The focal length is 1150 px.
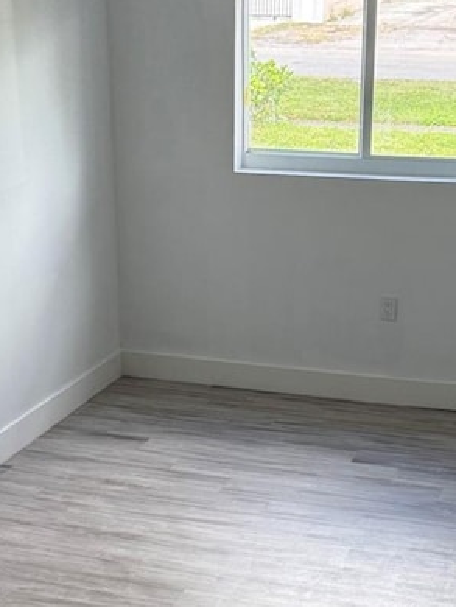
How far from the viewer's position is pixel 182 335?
5645 millimetres

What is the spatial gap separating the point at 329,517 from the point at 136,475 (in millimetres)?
837

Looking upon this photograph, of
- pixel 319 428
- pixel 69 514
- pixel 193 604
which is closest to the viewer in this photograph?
pixel 193 604

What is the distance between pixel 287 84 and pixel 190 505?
6.63ft

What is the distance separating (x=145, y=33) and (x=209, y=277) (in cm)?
113

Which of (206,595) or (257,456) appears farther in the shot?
(257,456)

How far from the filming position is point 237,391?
5.55m

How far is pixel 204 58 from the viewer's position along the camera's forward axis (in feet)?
17.3

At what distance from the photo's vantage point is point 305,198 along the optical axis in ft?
17.3

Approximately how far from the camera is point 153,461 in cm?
471

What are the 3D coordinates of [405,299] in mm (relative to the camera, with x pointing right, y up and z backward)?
(802, 16, -5226)

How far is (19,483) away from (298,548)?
1.21 metres

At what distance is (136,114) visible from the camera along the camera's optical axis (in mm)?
5436

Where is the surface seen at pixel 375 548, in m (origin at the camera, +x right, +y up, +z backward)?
(0.51, -0.85, -3.93)

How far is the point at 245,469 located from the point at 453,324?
4.05ft

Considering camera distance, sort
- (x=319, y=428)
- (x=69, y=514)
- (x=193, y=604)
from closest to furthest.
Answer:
1. (x=193, y=604)
2. (x=69, y=514)
3. (x=319, y=428)

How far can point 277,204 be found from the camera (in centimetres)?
531

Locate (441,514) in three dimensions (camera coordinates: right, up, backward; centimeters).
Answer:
(79, -78, -419)

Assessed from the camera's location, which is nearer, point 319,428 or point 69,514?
point 69,514

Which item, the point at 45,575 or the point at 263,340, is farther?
the point at 263,340

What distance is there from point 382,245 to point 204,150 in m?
0.92

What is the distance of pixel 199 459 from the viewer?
186 inches

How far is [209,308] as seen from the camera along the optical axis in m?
5.55
